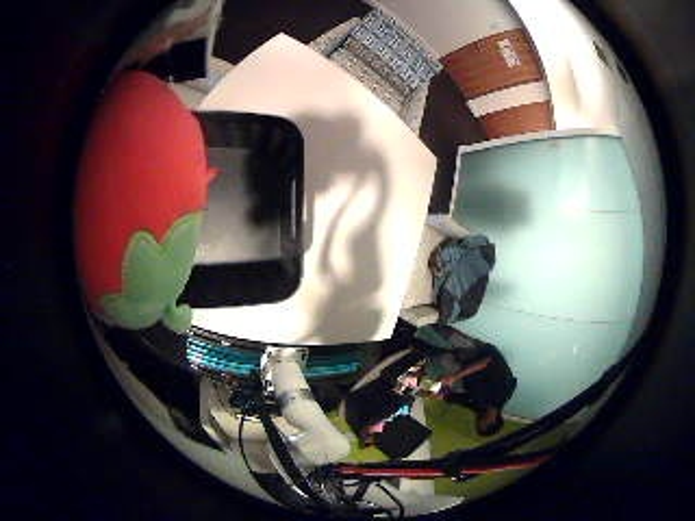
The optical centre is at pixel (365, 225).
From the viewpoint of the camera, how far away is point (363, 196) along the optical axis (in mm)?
468

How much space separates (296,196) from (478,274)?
59.74 inches

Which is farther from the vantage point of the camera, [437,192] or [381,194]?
[437,192]

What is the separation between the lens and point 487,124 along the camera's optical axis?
3437 mm

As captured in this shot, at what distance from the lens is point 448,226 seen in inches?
45.13

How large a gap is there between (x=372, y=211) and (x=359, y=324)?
36.4cm

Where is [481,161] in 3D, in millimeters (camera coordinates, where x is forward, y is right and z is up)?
(2138, 1795, 948)

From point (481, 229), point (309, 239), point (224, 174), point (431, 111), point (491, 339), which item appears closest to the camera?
point (224, 174)

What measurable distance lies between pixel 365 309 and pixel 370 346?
1.410 m

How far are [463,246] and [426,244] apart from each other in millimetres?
420

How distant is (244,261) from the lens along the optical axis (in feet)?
0.933

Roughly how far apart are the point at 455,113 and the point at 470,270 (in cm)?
322.9

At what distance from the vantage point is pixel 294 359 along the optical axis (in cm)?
36.4

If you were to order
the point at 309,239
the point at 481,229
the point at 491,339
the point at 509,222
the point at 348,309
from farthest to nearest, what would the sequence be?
the point at 481,229
the point at 509,222
the point at 491,339
the point at 348,309
the point at 309,239

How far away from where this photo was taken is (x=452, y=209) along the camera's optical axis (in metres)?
2.320

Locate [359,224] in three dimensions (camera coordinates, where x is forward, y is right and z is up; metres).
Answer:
(0.461, -0.022, -0.008)

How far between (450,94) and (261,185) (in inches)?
166.96

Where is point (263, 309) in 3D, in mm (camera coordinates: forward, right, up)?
(307, -240, -203)

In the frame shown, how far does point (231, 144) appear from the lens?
245 mm

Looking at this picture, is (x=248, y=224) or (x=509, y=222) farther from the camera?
(x=509, y=222)

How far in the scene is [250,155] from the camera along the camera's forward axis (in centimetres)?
28.4

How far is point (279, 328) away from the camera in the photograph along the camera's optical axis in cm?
32.5
